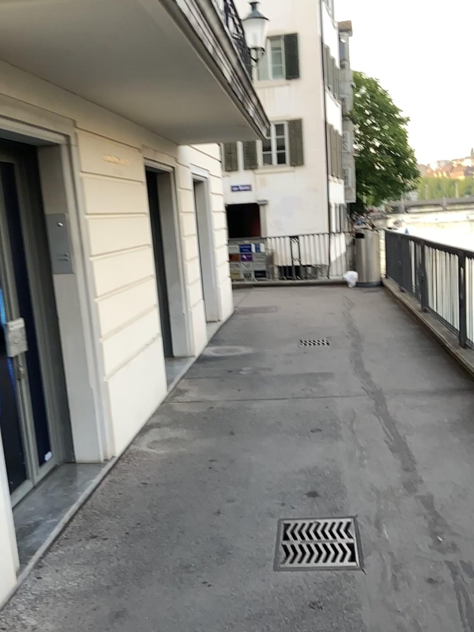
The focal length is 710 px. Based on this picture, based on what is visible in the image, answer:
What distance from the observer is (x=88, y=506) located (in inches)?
161

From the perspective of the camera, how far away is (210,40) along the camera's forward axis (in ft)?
12.0

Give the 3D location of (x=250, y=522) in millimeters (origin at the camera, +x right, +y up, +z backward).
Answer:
(74, -1109, -3751)

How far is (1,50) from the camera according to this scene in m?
3.35

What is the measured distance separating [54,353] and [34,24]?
2304mm

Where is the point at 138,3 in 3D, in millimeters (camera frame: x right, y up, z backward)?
(-380, 1202, -2821)

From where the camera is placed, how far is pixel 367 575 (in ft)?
10.2

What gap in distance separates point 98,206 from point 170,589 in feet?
9.16

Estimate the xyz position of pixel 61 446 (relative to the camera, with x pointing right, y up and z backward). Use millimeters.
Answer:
(-1162, -866, -4719)

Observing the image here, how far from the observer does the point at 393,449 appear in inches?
184

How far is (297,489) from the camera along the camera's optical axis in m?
4.16

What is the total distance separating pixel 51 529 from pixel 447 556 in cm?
205

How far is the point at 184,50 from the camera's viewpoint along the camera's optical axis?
11.6ft

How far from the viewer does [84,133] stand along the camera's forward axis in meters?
4.70

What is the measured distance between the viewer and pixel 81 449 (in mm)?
4783
